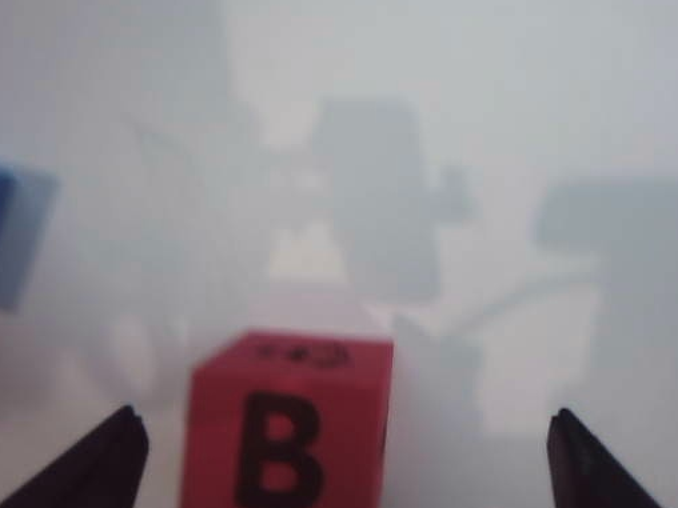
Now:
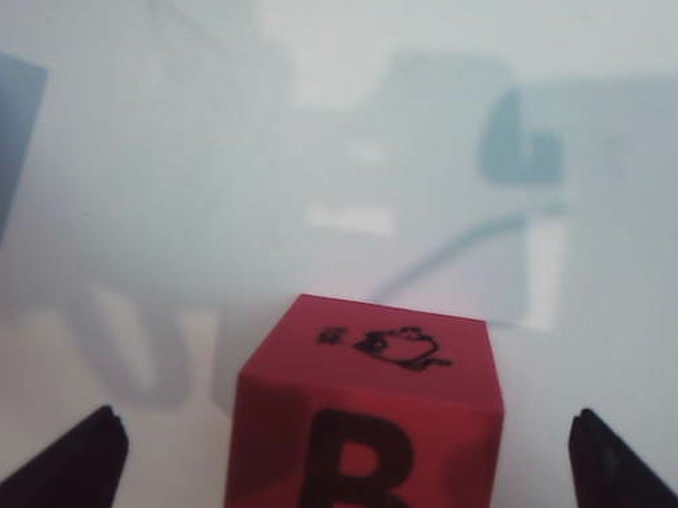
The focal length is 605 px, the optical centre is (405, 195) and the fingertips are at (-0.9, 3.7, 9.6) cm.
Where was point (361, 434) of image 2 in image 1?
[283, 407]
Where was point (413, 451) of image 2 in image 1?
[319, 419]
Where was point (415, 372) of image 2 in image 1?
[326, 368]
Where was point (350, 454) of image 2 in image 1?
[275, 422]
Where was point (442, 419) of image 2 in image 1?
[338, 392]
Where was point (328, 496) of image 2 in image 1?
[258, 457]
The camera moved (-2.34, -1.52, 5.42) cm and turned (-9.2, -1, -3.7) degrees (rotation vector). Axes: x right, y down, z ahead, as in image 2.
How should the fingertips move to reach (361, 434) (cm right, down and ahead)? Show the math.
Same point in image 1: (283, 407)
Lens distortion: small
With the camera's turn undone = (283, 407) rotated by (9.2, 1, 3.7) degrees = (289, 295)
Parallax in y = 295 − 434 = -139 px
Pixels from centre = 295 − 195 = 100 px
Depth = (focal length × move down − pixels from centre × move ahead) / parallax = (605 × (-1.52) − 100 × 5.42) / (-139) = (-919.6 − 542) / (-139) = -1461.6 / (-139) = 10.5 cm
Right of the camera = (x − centre x) × depth / focal length = (361 − 405) × 10.5 / 605 = -0.8 cm
Down from the camera = (y − centre y) × depth / focal length = (434 − 195) × 10.5 / 605 = 4.1 cm
From the fingertips = (right, down, depth) − fingertips = (-0.8, 4.1, 10.5) − (-0.9, 3.7, 9.6) = (0.1, 0.4, 0.9) cm
Would the fingertips close on that exact spot? maybe
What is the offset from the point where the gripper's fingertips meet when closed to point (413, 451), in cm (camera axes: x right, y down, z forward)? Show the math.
Same point in image 1: (319, 419)
Lens distortion: small
With the camera's turn undone = (319, 419) rotated by (9.2, 1, 3.7) degrees = (323, 308)
Parallax in y = 308 − 451 = -143 px
Pixels from centre = 308 − 195 = 113 px
Depth = (focal length × move down − pixels from centre × move ahead) / parallax = (605 × (-1.52) − 113 × 5.42) / (-143) = (-919.6 − 612.46) / (-143) = -1532.06 / (-143) = 10.7 cm
Right of the camera = (x − centre x) × depth / focal length = (413 − 405) × 10.7 / 605 = 0.1 cm
Down from the camera = (y − centre y) × depth / focal length = (451 − 195) × 10.7 / 605 = 4.5 cm
From the fingertips = (right, down, depth) − fingertips = (0.1, 4.5, 10.7) − (-0.9, 3.7, 9.6) = (1.0, 0.8, 1.1) cm
Would the fingertips close on that exact spot? maybe
